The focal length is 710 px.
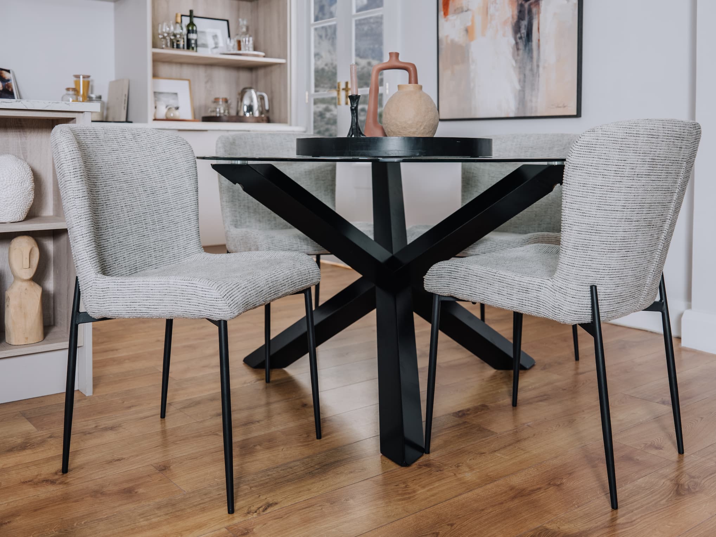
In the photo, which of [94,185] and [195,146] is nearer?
[94,185]

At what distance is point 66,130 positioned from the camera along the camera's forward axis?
165 centimetres

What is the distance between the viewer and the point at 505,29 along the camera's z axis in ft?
11.8

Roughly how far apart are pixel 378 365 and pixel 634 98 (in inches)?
76.4

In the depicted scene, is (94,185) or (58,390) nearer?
(94,185)

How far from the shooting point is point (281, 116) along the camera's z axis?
4.97m

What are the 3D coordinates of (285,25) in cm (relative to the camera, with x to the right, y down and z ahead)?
(-49, -164, 479)

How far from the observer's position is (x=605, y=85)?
3.20 m

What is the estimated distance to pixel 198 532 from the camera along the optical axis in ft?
4.70

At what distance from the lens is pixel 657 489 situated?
1.62 meters

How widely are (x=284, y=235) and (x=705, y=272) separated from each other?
1.67 metres

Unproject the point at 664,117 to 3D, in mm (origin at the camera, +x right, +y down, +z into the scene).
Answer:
(1286, -631, 2985)

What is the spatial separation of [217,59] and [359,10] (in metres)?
0.98

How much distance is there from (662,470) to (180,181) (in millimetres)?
1451

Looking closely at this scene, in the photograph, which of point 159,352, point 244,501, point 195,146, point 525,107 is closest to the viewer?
point 244,501

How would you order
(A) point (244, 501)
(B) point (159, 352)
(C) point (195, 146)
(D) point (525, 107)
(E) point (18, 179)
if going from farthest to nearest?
(C) point (195, 146), (D) point (525, 107), (B) point (159, 352), (E) point (18, 179), (A) point (244, 501)

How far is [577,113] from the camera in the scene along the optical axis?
331 centimetres

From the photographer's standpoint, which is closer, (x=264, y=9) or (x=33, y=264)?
(x=33, y=264)

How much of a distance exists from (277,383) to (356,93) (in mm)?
983

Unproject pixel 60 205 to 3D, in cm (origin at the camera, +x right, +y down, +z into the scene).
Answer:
(-96, -20, 229)

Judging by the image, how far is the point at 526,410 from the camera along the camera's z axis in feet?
6.96

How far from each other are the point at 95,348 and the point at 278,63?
2803 millimetres

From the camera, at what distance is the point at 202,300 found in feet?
5.01
